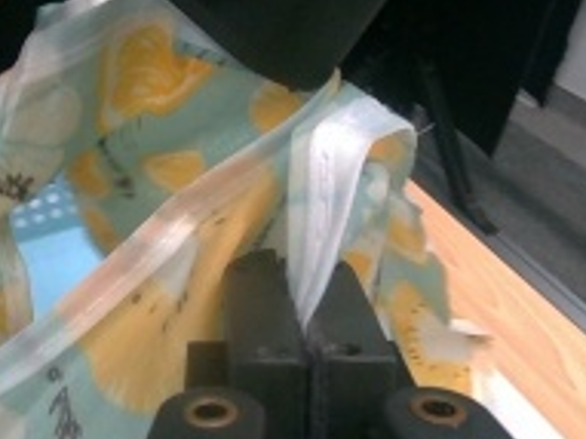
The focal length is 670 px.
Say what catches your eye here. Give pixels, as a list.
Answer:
- pale hem [311,207]

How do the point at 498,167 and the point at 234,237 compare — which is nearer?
the point at 234,237

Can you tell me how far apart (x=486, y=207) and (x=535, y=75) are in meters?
0.583

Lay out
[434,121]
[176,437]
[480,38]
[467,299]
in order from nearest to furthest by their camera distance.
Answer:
[176,437] < [467,299] < [480,38] < [434,121]

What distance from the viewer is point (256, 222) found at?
0.122m

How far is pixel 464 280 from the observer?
58.0cm

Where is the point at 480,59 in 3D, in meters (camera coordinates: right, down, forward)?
(0.397, -0.340, 1.510)

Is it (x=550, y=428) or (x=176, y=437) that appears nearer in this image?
(x=176, y=437)

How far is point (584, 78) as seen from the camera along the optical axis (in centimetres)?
192.4

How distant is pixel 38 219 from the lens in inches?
21.57

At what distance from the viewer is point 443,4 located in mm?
1552

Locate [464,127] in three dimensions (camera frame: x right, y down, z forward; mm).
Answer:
(394, -211, 1623)

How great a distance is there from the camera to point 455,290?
570mm

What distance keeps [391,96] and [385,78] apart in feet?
0.187

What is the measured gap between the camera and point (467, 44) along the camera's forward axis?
1.524m

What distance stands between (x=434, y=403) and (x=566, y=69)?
207.5cm

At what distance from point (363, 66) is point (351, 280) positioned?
163.1cm

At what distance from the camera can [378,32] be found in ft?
5.328
